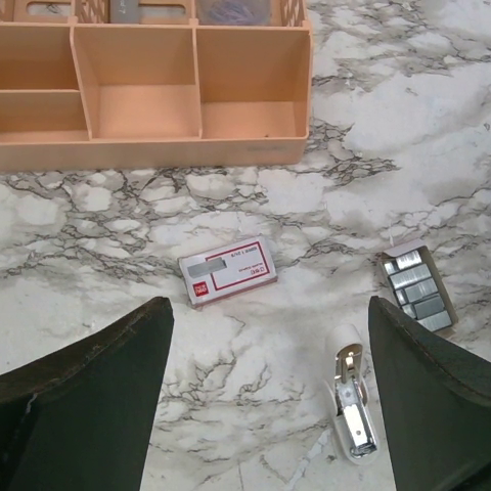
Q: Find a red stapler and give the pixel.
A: I can't find the red stapler in this picture.
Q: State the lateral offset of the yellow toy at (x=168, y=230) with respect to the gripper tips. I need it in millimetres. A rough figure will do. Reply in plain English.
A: I don't see the yellow toy anywhere in the frame.
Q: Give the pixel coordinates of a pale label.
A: (x=228, y=271)
